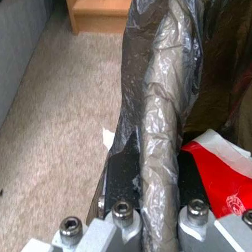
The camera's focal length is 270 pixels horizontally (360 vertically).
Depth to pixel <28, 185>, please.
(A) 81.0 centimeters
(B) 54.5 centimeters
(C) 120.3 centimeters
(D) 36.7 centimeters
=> B
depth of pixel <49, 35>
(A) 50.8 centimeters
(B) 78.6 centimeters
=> B
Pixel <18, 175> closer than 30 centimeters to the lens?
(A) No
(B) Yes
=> A
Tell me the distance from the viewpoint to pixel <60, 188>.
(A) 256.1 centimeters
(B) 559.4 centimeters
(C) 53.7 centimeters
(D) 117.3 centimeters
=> C
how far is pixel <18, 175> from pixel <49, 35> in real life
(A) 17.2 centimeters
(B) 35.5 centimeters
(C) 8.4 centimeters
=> B
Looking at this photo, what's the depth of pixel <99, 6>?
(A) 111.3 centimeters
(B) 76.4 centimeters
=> B
